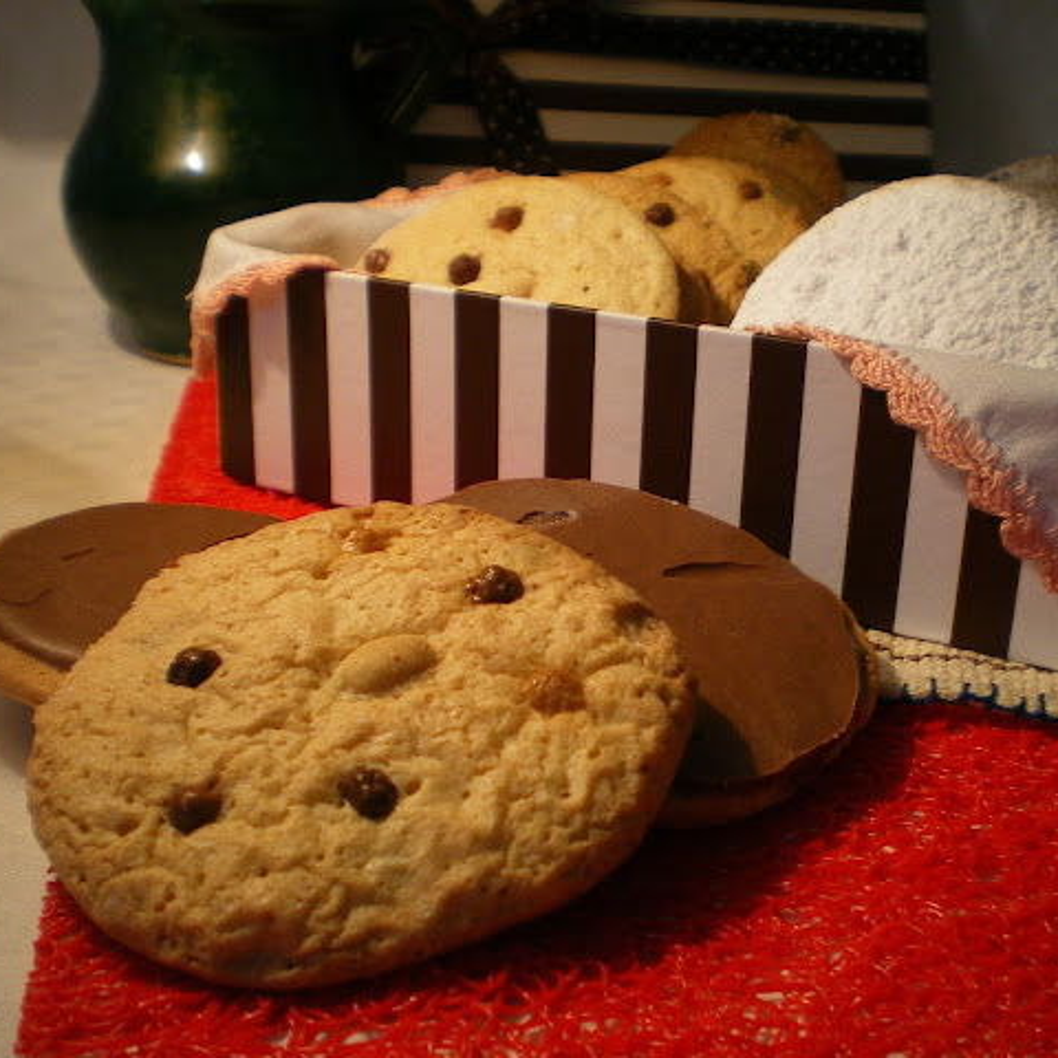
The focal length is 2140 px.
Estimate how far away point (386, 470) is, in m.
0.41
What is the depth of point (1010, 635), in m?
0.36
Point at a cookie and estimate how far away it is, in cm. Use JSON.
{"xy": [353, 748], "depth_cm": 28.7}
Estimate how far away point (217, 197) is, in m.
0.48
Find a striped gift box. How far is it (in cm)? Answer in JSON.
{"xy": [627, 424], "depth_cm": 37.8}
